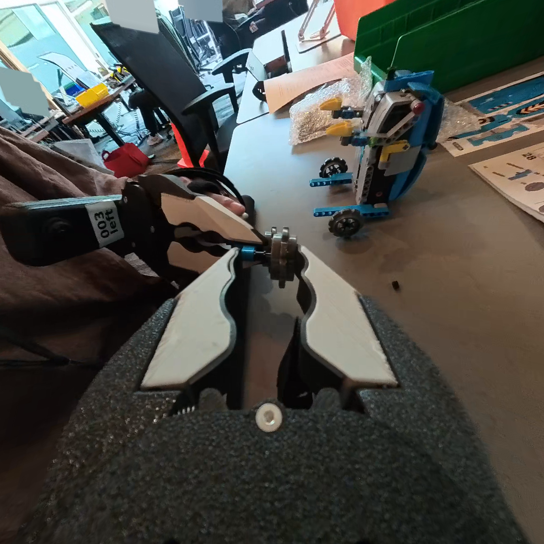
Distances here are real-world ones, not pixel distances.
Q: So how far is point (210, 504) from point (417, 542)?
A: 3.4 centimeters
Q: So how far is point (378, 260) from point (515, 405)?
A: 14.7 centimeters
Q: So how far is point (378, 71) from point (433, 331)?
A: 44.9 centimeters
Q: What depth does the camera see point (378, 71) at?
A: 39.6 centimeters
